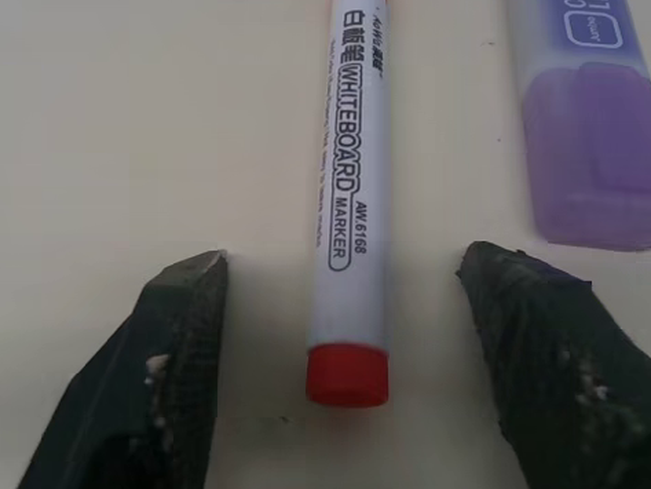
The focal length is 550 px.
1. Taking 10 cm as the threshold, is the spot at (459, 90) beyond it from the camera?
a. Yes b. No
a. Yes
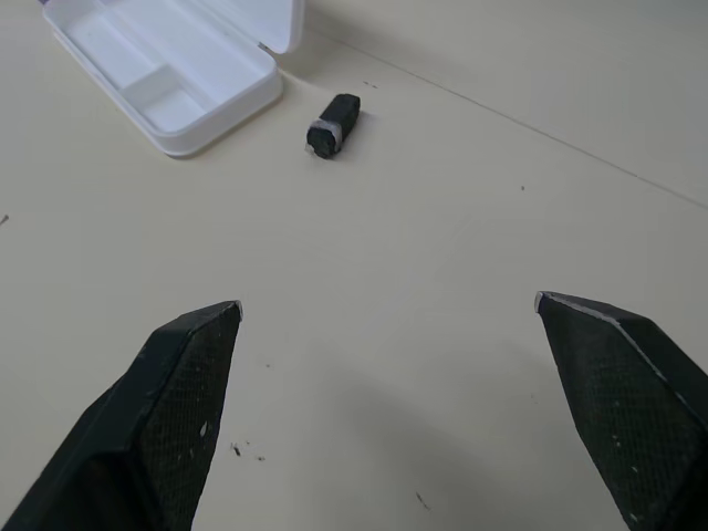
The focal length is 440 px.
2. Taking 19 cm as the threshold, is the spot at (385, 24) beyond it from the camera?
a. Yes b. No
a. Yes
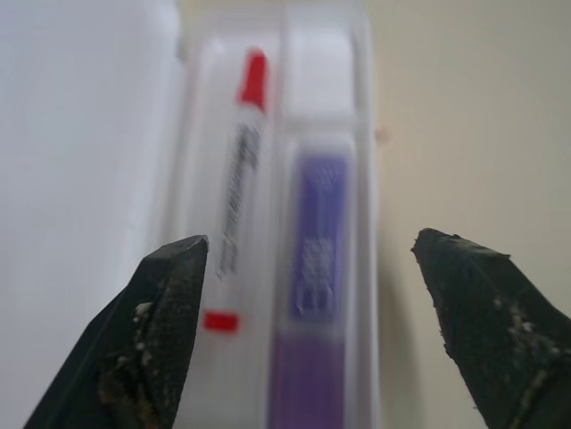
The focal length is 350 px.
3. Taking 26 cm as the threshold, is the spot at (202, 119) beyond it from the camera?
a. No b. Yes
a. No
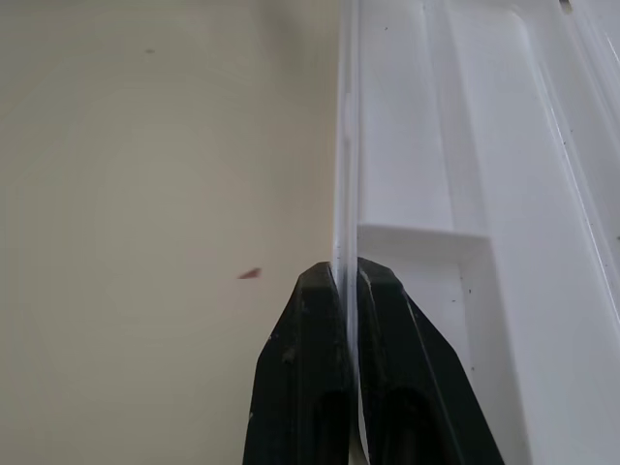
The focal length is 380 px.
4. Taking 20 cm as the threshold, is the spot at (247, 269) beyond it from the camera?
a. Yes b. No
b. No
